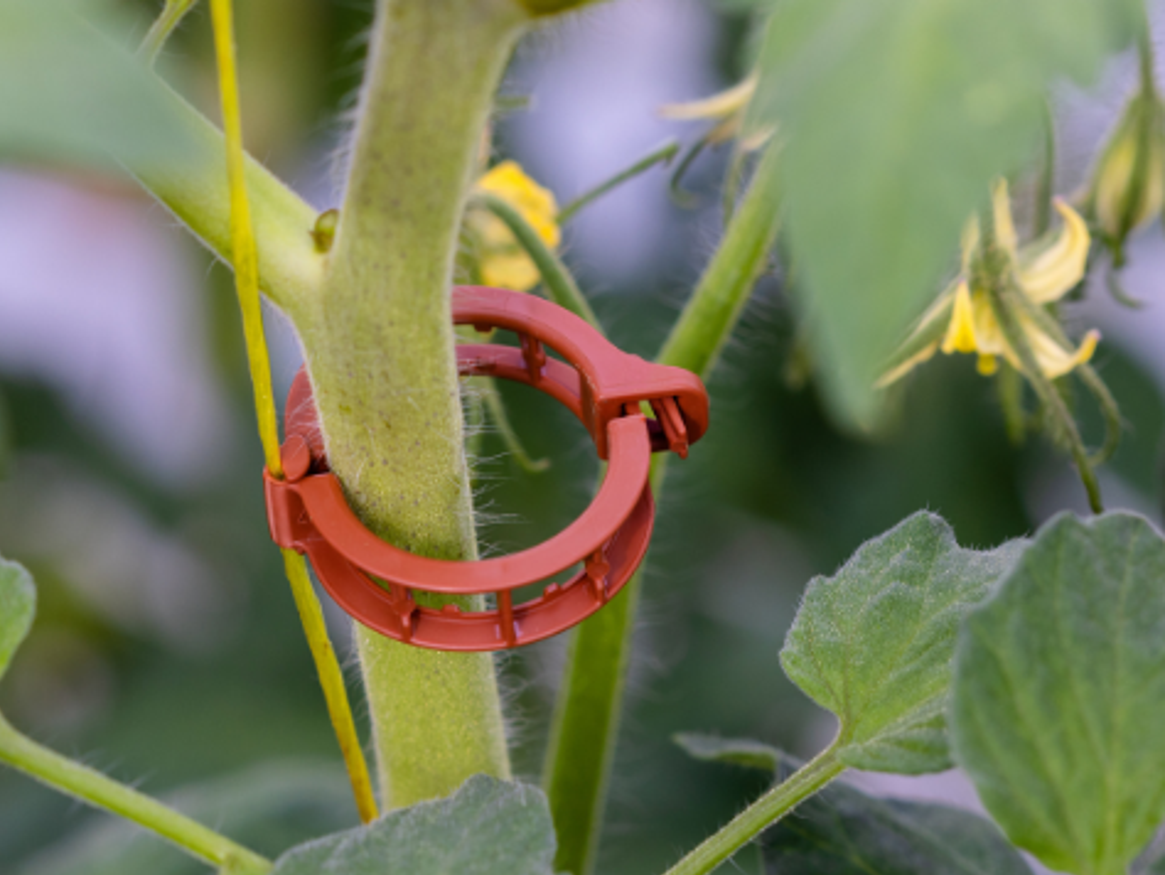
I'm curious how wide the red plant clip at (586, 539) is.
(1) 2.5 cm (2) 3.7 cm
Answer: (1) 2.5 cm
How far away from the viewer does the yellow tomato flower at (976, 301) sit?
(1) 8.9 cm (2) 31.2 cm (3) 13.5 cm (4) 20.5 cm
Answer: (3) 13.5 cm
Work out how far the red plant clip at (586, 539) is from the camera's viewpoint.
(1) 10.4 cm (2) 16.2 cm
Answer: (1) 10.4 cm
